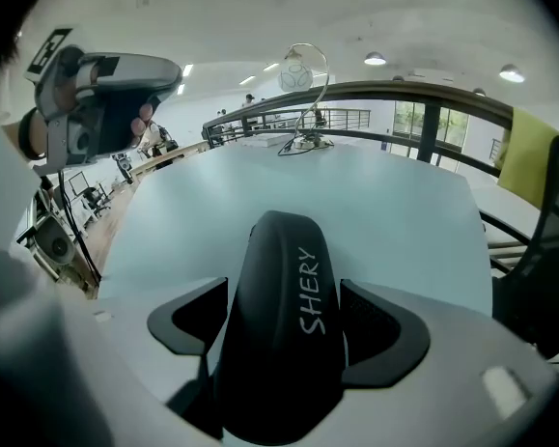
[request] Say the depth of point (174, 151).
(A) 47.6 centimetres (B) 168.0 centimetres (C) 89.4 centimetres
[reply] (B)
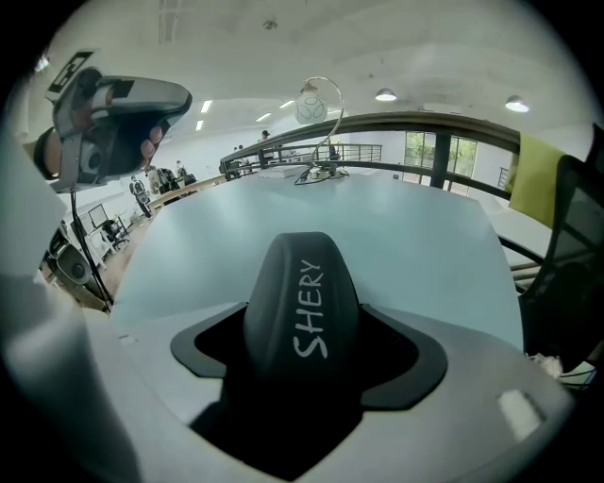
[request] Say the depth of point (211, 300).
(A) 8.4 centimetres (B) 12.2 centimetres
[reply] (B)
